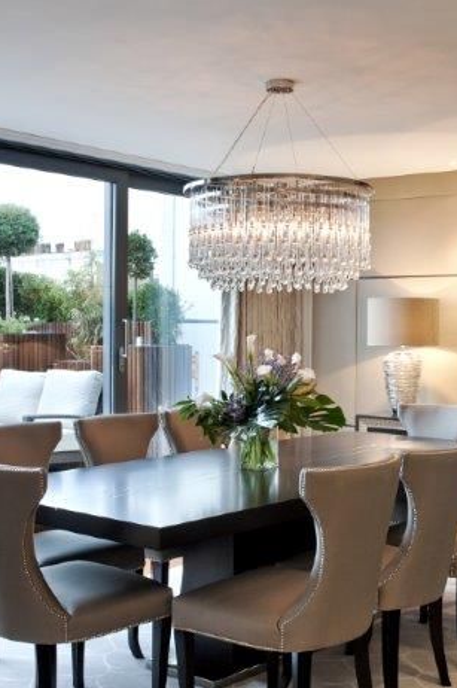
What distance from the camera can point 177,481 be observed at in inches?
156

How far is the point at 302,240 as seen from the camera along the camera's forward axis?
14.8 feet

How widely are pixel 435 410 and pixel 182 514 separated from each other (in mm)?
2699

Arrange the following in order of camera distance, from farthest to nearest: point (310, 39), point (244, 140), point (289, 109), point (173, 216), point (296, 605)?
point (173, 216) → point (244, 140) → point (289, 109) → point (310, 39) → point (296, 605)

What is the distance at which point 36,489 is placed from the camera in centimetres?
306

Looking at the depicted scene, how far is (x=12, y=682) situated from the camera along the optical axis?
3.94 metres

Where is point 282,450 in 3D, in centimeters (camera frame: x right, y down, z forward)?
(27, 54, 492)

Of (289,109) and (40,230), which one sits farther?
(40,230)

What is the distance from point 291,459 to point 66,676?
139 centimetres

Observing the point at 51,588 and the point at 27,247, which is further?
the point at 27,247

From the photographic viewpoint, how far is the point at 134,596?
3.40m

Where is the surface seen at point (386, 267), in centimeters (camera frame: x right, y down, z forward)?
(118, -57, 718)

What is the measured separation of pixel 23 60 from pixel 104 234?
2.44 meters

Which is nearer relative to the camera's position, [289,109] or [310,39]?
[310,39]

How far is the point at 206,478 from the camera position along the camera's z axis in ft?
13.3

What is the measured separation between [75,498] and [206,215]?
5.39 feet

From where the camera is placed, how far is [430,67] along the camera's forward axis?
4.12 meters

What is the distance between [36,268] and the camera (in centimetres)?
604

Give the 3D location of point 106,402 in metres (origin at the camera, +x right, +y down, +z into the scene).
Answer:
(-0.82, 0.40, 6.55)

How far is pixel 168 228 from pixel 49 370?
1.48m

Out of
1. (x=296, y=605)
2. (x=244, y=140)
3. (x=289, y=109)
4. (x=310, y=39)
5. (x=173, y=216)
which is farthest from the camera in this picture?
(x=173, y=216)

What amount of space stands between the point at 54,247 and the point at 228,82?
2122 millimetres

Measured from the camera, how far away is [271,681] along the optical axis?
3781 mm
